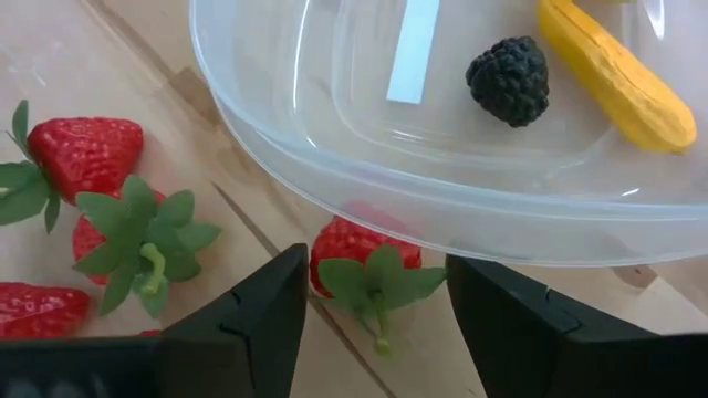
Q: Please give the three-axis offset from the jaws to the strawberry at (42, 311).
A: 106 millimeters to the left, then 16 millimeters down, then 5 millimeters back
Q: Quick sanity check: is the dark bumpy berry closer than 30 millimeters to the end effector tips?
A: No
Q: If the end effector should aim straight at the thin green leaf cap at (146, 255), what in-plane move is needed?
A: 71 millimeters to the left, then 3 millimeters up
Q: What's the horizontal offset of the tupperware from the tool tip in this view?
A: 30 millimeters to the left
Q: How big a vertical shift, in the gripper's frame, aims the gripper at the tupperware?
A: 42 millimeters up
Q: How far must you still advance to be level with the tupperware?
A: 44 millimeters
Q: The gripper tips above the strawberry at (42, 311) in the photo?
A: Yes
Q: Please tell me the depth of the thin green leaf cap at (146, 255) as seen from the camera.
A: 104 millimeters
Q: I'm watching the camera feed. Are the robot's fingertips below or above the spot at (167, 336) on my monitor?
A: Above
